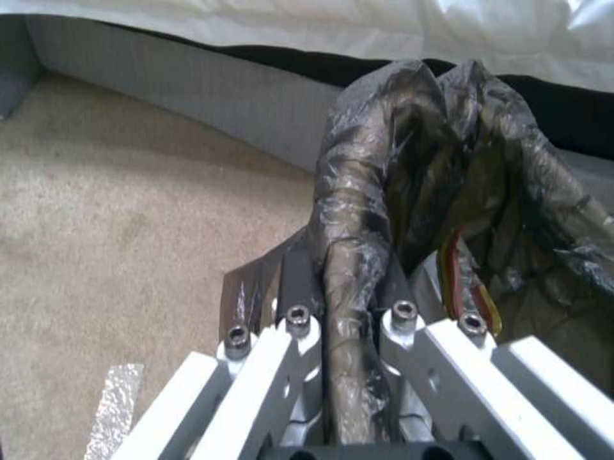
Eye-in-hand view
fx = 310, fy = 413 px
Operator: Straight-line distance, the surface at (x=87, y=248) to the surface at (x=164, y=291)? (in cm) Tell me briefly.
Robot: approx 14.9 cm
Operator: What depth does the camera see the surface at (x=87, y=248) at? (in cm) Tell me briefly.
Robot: The surface at (x=87, y=248) sits about 54.4 cm away.
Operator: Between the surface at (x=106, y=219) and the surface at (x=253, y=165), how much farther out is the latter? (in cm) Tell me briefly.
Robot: Around 13.7 cm deeper.
